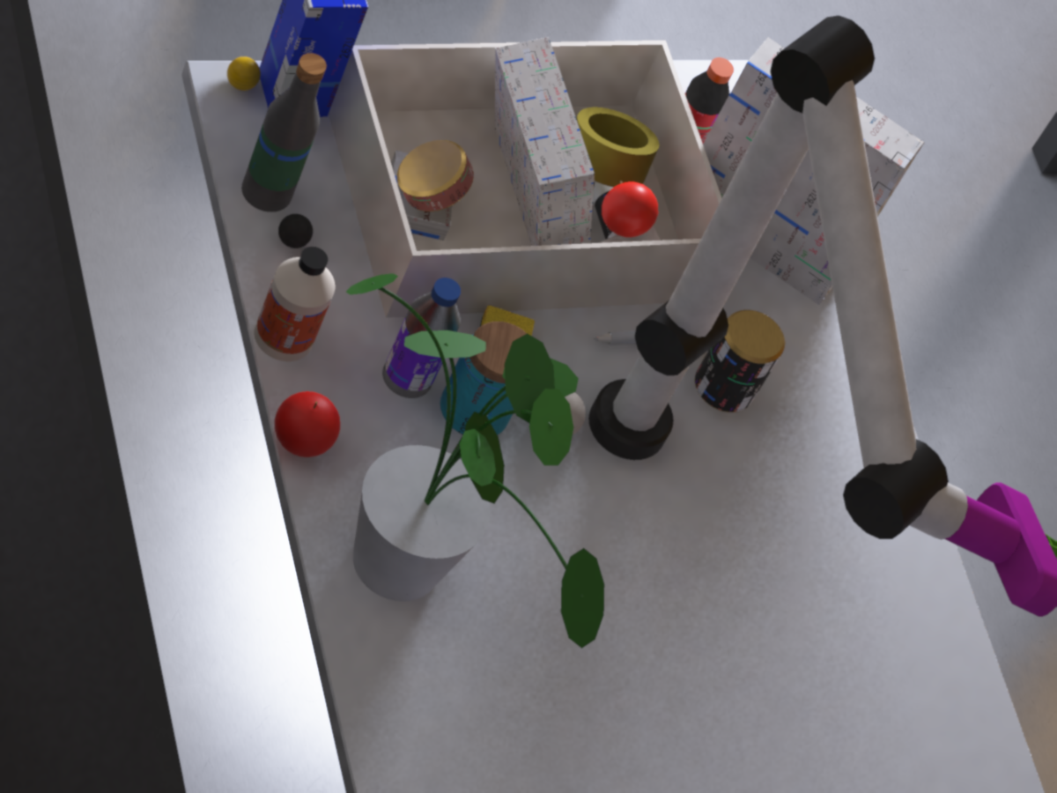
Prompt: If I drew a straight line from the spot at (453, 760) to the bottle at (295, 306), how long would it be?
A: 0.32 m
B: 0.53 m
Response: B

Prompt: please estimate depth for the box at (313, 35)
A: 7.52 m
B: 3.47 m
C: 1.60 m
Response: B

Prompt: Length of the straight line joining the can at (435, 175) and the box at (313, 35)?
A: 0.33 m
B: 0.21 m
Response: B

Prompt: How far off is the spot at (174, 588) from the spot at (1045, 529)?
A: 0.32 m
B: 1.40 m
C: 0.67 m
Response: B

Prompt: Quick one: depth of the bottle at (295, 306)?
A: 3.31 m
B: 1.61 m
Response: A

